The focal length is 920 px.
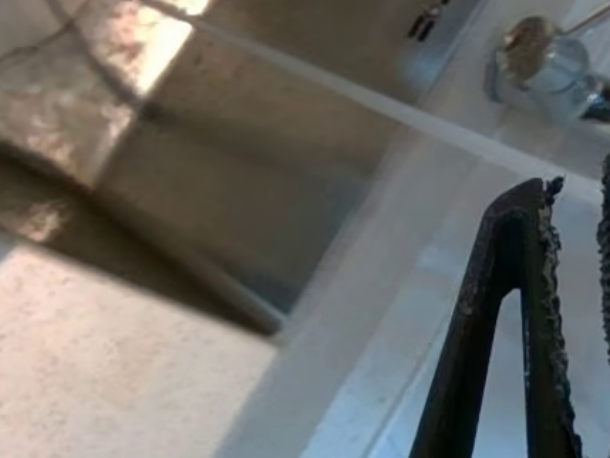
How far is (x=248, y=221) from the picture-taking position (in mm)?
665

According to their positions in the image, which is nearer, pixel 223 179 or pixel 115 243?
pixel 115 243

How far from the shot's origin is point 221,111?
0.698 metres

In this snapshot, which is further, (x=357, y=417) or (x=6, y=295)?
(x=357, y=417)

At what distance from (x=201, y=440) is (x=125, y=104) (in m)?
0.263

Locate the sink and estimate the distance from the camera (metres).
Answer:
(270, 13), 0.707 metres

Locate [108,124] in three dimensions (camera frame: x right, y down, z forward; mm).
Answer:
(-137, -75, 704)

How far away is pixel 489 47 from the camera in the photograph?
63.4cm

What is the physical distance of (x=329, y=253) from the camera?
635 millimetres

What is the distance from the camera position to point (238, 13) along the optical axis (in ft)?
2.359

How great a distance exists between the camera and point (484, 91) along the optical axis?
0.641 m

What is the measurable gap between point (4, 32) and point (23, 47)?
1.6cm

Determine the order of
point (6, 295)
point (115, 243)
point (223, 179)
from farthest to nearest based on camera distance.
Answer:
point (223, 179), point (115, 243), point (6, 295)

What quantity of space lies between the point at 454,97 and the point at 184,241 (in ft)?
0.707

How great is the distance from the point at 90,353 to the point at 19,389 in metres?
0.037

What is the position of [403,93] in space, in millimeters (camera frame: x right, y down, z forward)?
(69, -95, 642)

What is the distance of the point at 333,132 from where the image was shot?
2.159ft

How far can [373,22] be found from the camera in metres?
0.668
